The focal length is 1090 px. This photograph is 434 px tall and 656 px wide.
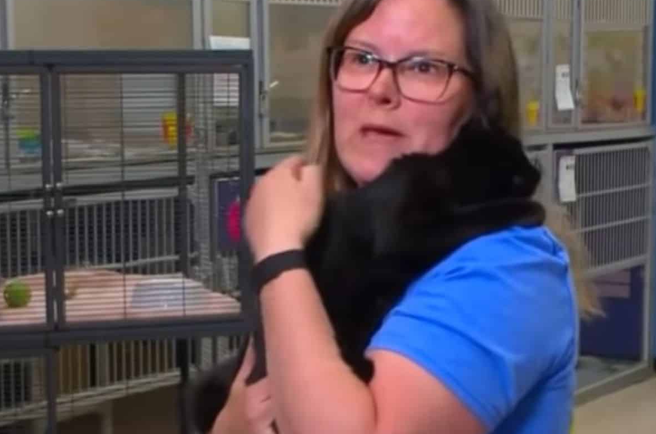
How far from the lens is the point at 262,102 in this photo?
2.91m

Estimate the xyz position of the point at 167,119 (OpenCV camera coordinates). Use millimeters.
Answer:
(-350, -212, 2378)

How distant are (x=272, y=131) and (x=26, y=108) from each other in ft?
2.95

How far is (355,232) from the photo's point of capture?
1061mm

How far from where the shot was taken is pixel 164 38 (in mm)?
2694

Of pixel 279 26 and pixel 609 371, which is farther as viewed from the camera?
pixel 609 371

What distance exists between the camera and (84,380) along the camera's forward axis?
8.04 ft

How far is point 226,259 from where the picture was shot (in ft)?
7.65

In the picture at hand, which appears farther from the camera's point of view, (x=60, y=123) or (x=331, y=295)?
(x=60, y=123)

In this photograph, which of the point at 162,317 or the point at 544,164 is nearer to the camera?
the point at 162,317

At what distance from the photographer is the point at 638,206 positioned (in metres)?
4.59

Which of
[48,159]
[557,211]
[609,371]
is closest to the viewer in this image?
[557,211]

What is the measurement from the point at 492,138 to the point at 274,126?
198cm

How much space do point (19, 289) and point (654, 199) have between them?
3.24 metres

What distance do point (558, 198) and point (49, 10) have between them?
207 centimetres

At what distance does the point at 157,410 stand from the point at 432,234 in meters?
1.70

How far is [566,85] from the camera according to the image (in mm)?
4087

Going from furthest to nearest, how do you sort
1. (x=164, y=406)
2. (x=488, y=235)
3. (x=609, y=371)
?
1. (x=609, y=371)
2. (x=164, y=406)
3. (x=488, y=235)

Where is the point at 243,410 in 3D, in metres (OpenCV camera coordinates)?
(-0.09, 0.20, 1.14)

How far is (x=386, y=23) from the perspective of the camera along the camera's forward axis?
1.08 m

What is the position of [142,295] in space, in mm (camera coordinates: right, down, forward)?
(-367, 155, 2172)

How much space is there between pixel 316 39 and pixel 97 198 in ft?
3.51

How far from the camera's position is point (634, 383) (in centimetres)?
465
